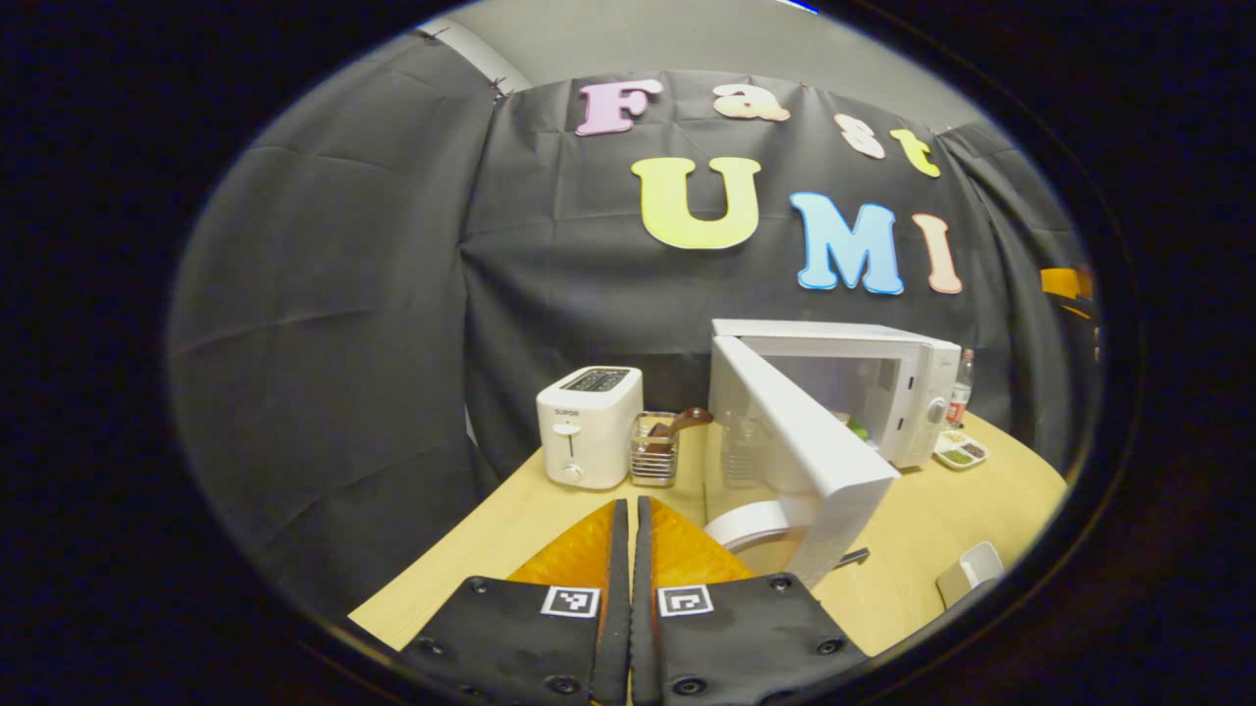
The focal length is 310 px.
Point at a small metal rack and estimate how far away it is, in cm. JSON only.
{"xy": [652, 449], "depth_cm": 47.2}
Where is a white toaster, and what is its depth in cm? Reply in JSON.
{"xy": [591, 403], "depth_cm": 42.8}
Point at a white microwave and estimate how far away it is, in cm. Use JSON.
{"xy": [805, 493], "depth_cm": 10.6}
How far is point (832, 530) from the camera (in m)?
0.093
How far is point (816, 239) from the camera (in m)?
0.679
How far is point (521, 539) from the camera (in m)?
0.324
